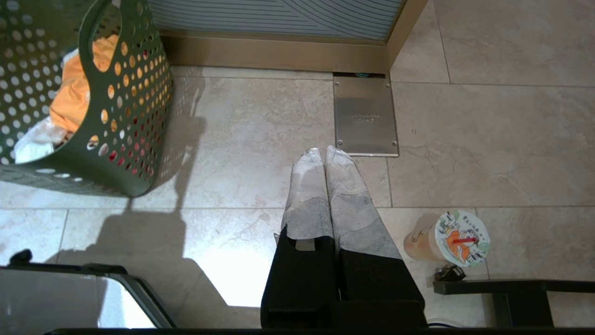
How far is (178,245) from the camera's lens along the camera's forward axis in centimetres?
62.3

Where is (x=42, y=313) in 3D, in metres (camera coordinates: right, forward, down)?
(-0.314, 0.367, 0.179)

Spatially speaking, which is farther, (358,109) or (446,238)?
(358,109)

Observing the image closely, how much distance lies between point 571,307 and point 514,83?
53.5 cm

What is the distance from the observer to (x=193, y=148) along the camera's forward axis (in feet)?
2.263

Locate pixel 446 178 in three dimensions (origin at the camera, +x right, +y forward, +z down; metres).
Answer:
(0.346, 0.690, 0.023)

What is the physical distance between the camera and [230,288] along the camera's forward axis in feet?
1.980

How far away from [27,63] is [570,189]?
1.184 metres

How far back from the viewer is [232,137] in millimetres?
703

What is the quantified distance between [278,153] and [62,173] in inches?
15.78

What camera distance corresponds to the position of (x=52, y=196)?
63.8 centimetres

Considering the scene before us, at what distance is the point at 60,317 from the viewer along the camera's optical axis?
1.204 ft

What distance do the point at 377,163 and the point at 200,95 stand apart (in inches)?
17.96

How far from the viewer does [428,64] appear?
78.4cm

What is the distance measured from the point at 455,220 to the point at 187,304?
52.6 cm

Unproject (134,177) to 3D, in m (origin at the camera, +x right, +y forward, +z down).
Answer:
(-0.300, 0.550, 0.015)

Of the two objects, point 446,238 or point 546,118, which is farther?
point 546,118

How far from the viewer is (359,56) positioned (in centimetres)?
70.7

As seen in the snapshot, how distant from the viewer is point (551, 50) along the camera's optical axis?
811 millimetres

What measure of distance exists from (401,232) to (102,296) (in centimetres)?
55.2
